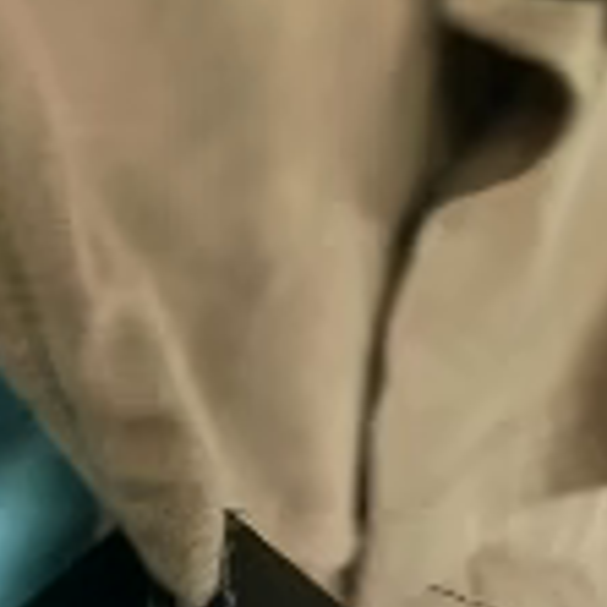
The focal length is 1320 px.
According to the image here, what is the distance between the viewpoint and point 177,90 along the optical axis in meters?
0.17

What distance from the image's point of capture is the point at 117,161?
16.6cm

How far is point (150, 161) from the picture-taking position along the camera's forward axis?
0.554 feet

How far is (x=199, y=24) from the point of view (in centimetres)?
16.4

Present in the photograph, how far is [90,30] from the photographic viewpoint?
154 mm

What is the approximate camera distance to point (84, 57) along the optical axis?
0.15 m

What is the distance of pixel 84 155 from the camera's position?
0.16m
